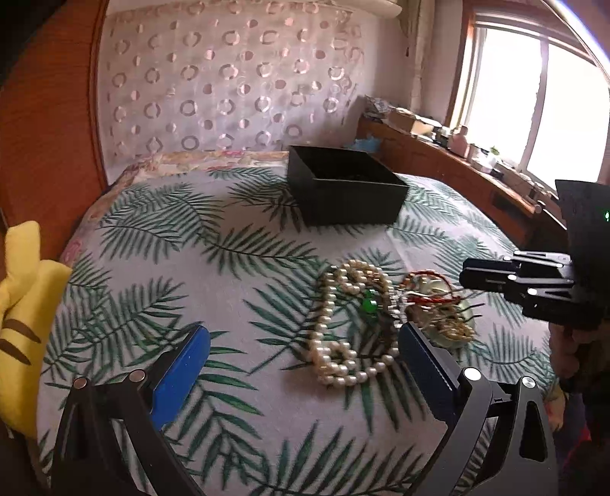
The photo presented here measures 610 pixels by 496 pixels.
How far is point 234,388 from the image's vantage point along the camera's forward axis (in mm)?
127

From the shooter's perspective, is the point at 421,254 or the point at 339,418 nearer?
the point at 339,418

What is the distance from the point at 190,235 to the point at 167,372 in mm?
188

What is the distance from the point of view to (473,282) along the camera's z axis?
0.161 m

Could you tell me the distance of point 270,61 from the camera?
1428 millimetres

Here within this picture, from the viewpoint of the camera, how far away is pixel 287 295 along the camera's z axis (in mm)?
189

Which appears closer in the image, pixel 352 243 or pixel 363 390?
pixel 363 390

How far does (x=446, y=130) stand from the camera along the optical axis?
4.838ft

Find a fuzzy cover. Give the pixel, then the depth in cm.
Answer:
(191, 267), 19.6 cm

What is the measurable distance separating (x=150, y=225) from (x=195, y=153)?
47.86 inches

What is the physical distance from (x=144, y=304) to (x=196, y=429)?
11.0 centimetres

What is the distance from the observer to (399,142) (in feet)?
5.309

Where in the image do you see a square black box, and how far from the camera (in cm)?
(343, 191), 24.2 cm

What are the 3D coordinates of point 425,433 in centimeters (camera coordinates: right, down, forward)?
(8.2, 11.8, 11.1)

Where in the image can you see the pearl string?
[343, 324]

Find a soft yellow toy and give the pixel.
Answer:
(23, 290)

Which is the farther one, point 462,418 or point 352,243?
point 352,243

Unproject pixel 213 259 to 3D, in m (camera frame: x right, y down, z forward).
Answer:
(-0.085, 0.000, 0.207)

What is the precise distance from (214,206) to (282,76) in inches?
77.78

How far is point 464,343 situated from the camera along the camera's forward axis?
16.5 cm

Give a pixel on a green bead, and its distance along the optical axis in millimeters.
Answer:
(369,304), 190 millimeters

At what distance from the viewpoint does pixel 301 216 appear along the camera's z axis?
27.7 cm
